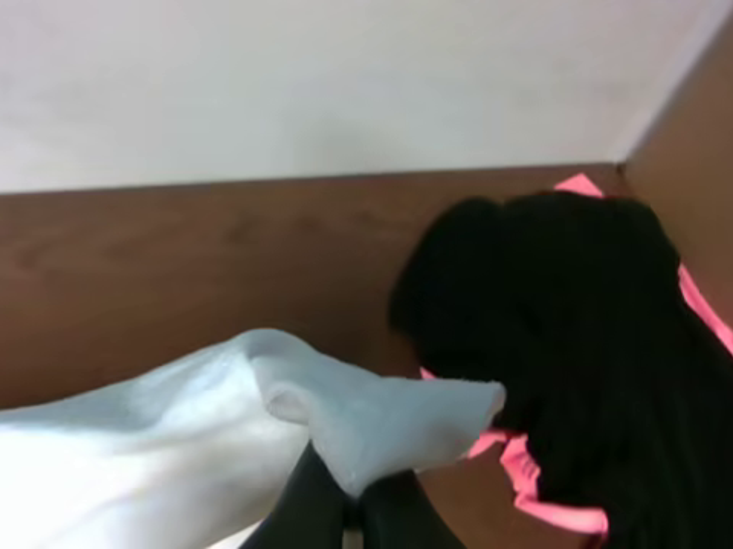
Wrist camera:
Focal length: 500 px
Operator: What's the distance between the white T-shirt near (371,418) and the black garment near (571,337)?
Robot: around 475 mm
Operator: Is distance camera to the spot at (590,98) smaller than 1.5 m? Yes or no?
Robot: yes
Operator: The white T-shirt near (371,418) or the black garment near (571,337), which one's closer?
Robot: the white T-shirt
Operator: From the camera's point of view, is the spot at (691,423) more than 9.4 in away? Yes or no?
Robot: yes
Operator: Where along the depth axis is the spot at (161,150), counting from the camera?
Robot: around 585 mm
